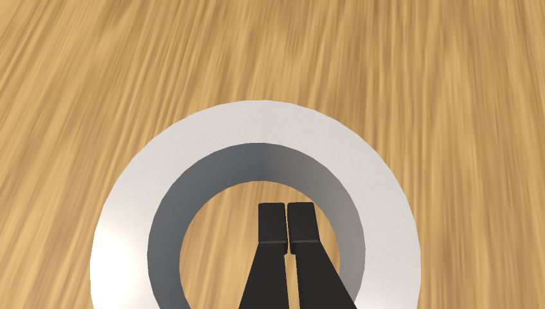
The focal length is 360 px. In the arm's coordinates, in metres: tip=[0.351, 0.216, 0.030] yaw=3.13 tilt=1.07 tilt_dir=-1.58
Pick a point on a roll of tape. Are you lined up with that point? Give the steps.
Roll of tape: pixel (245, 155)
Going straight down, the gripper lands at: (282, 227)
Offset right in the image ≈ -0.015 m
Offset up in the image ≈ 0.024 m
Image right, in the arm's axes = (cos(yaw), sin(yaw)) = (cos(3.13), sin(3.13)) = (-1.000, 0.012)
Image up, in the arm's axes = (-sin(yaw), cos(yaw)) = (-0.012, -1.000)
Move = offset right × image right + offset up × image up = -0.015 × (-1.000, 0.012) + 0.024 × (-0.012, -1.000) = (0.015, -0.024) m
Target = tip + move = (0.351, 0.216) + (0.015, -0.024) = (0.366, 0.192) m
Distance to move = √(0.015² + (-0.024)²) = 0.028 m
Lined up (within 0.02 m)? 0.028 ≥ 0.02, so no
